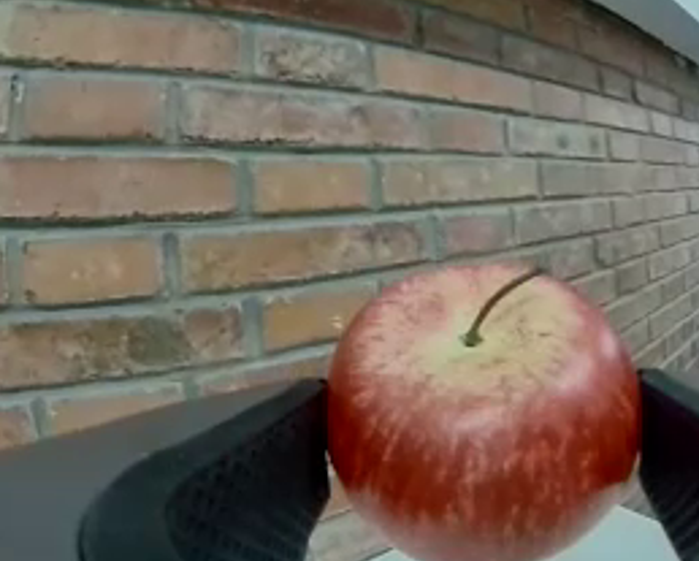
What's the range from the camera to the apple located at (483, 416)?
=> about 6.7 cm
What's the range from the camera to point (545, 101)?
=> about 46.7 cm
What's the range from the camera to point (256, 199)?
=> about 34.1 cm
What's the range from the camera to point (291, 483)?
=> about 8.1 cm
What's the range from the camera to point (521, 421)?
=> about 6.6 cm
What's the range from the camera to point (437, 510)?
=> about 6.9 cm
